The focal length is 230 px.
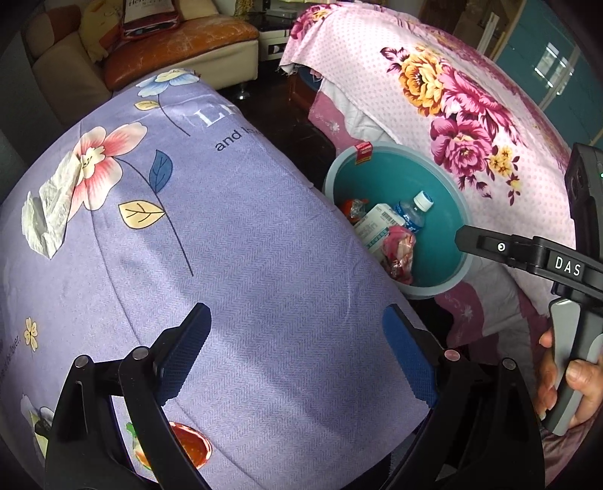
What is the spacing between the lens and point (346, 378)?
0.144 m

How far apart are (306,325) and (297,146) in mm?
877

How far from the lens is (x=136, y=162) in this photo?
0.642ft

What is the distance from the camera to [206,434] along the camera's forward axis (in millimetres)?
116

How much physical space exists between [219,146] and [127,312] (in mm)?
176

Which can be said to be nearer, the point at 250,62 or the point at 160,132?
the point at 160,132

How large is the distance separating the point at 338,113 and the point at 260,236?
20.22 inches

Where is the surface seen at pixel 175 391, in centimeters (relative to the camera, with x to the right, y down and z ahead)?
(-4.5, 5.5, 6.6)

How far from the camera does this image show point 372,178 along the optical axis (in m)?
0.363

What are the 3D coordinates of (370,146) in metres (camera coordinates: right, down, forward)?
(0.110, -0.145, 0.306)

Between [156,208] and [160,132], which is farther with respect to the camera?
[160,132]

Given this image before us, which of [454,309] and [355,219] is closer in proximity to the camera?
[355,219]

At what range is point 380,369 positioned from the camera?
0.147 m

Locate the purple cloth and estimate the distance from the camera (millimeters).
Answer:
[234, 241], 174 millimeters

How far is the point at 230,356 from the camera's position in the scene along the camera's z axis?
0.142m

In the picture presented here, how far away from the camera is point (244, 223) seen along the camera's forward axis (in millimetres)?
182

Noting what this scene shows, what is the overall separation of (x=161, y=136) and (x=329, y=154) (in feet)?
2.544

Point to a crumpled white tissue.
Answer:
[51,211]

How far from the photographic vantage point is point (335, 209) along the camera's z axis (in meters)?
0.206
